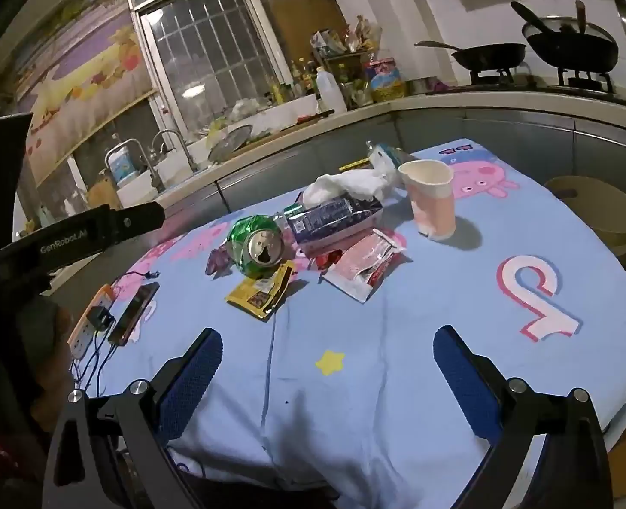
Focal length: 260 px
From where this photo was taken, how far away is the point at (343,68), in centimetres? 117.4 cm
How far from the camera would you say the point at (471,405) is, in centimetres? 6.7 cm
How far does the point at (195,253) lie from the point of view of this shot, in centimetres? 57.3 cm
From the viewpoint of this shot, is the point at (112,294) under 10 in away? nope
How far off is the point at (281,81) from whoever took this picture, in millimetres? 1313 mm
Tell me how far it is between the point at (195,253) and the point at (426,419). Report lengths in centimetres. 56.5 cm
